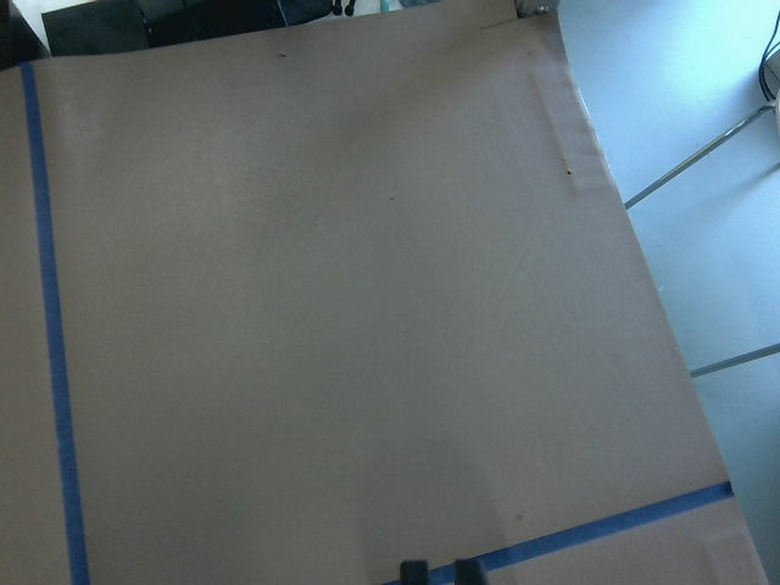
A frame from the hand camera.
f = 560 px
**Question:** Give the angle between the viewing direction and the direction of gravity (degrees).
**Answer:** 16 deg

